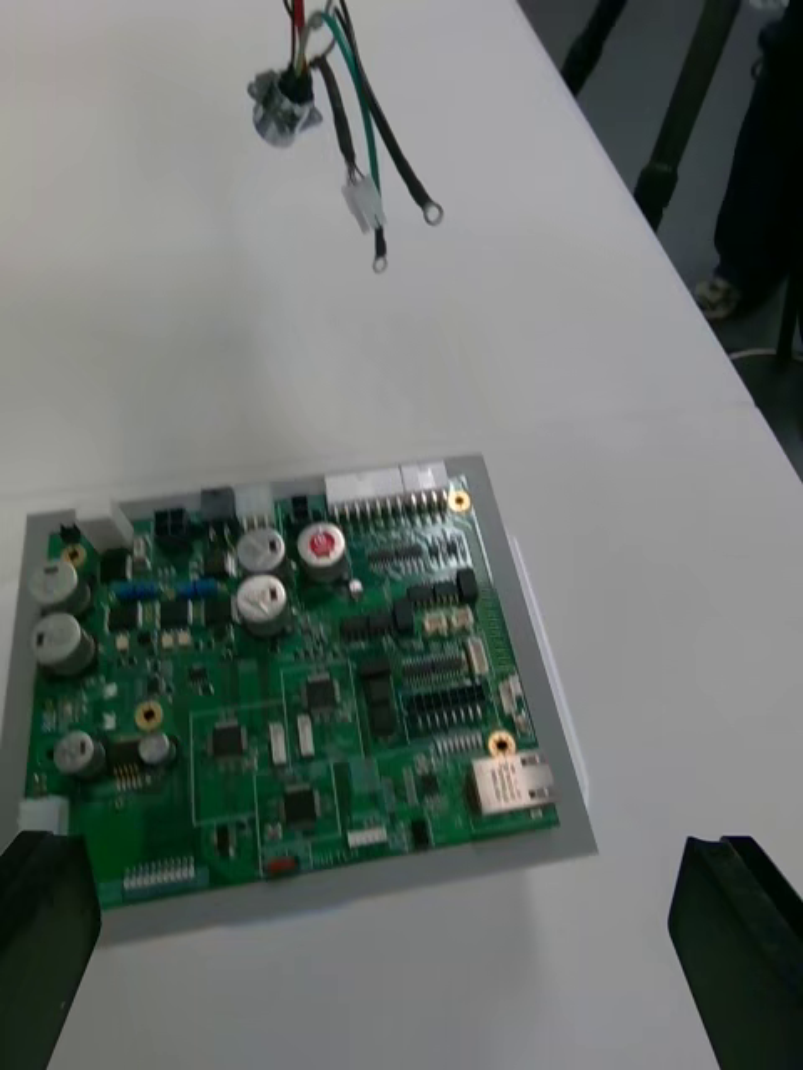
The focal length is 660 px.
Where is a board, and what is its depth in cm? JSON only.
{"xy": [397, 689], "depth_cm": 23.5}
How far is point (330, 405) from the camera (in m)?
0.504
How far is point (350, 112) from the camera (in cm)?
72.5
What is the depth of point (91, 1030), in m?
0.304
